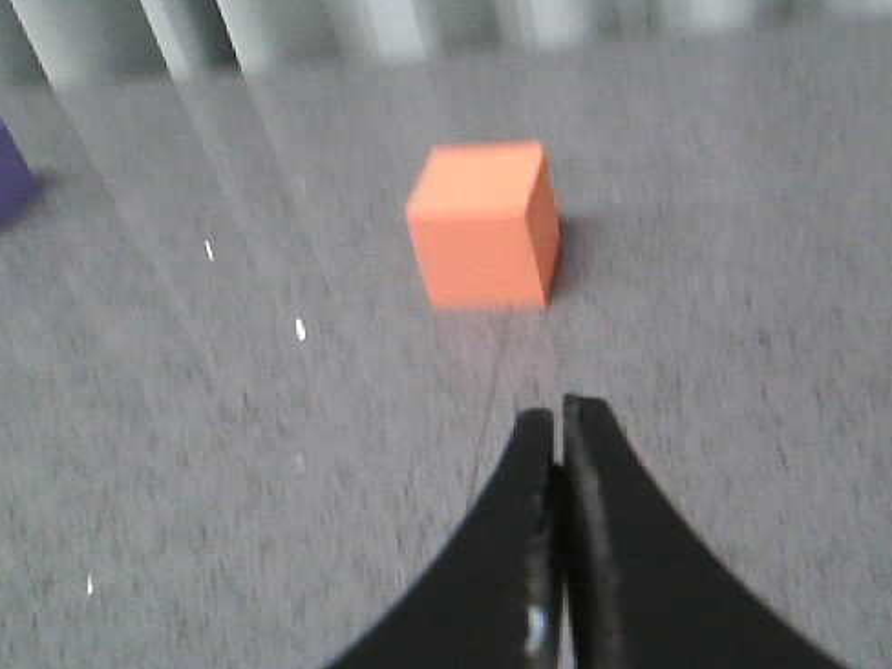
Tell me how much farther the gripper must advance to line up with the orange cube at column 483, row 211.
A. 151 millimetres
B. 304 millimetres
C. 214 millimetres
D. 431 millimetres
B
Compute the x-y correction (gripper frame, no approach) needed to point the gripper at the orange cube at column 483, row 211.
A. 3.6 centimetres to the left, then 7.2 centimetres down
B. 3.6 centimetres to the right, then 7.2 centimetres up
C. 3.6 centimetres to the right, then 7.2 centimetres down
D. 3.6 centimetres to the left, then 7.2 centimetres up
A
